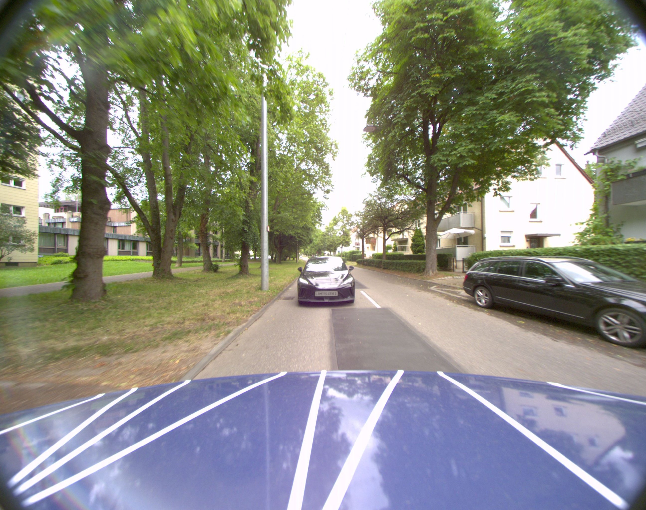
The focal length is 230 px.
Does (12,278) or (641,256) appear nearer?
(641,256)

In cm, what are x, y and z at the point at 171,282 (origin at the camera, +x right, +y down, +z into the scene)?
(-820, 132, 1216)

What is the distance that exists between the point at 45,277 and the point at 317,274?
17.6m

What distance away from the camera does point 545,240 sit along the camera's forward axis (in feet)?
62.4

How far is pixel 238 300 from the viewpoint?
7417 millimetres

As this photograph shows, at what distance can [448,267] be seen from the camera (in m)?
18.8

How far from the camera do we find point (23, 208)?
826 inches

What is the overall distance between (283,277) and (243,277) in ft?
8.53

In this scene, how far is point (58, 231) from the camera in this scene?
26872 mm

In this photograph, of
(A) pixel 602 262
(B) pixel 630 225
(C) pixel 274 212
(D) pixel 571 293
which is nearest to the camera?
(D) pixel 571 293

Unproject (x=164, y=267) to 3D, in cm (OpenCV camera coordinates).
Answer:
(-855, 55, 1215)

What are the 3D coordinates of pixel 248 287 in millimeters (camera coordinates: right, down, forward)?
(-3599, 1415, 10815)

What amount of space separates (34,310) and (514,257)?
49.8 feet

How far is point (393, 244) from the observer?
3625 cm

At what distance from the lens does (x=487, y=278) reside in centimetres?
646

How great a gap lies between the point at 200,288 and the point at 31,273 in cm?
1577

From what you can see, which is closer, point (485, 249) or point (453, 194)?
point (453, 194)

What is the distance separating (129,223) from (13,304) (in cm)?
600

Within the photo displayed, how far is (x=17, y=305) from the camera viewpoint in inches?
268

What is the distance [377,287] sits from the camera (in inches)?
458

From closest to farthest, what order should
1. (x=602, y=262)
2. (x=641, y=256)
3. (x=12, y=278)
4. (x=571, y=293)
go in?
1. (x=571, y=293)
2. (x=641, y=256)
3. (x=602, y=262)
4. (x=12, y=278)

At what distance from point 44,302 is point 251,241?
323 inches

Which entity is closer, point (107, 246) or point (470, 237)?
point (470, 237)
